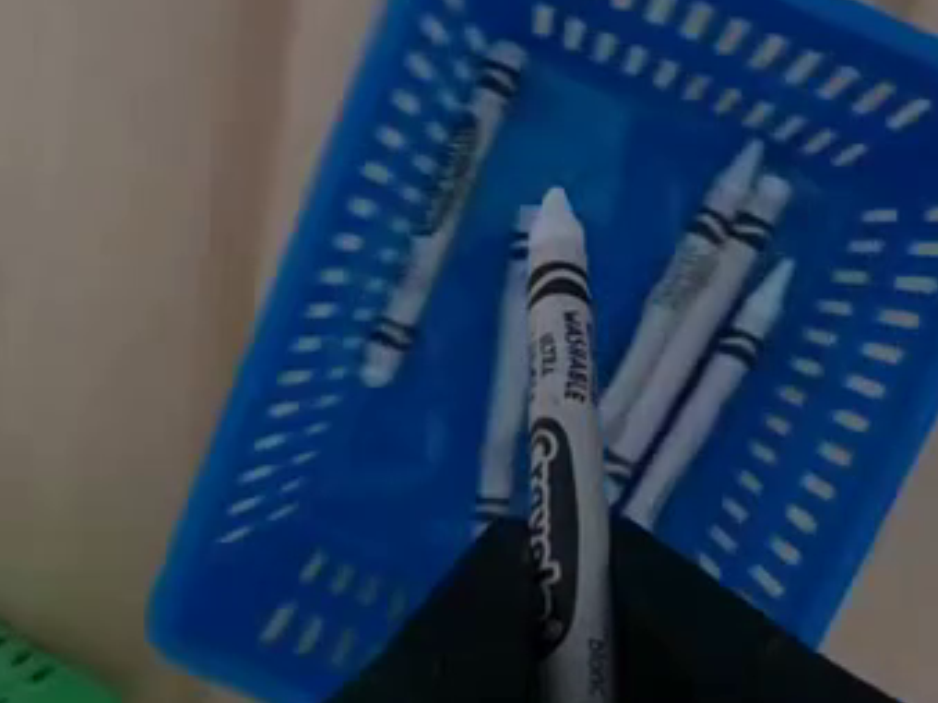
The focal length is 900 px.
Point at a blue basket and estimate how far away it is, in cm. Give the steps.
Location: (920, 206)
Endpoints: (291, 244), (903, 479)
Size in pixels = sqrt((903 - 291)^2 + (479 - 244)^2) = 656 px
Physical size ≈ 11.3 cm
Distance from the camera = focal length * physical size / size in pixels = 900 * 11.3 / 656 = 15.5 cm
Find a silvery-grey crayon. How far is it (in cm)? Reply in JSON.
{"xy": [557, 496], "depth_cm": 9.6}
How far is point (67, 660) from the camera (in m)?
0.229
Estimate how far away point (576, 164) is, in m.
0.202
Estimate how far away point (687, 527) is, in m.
0.208
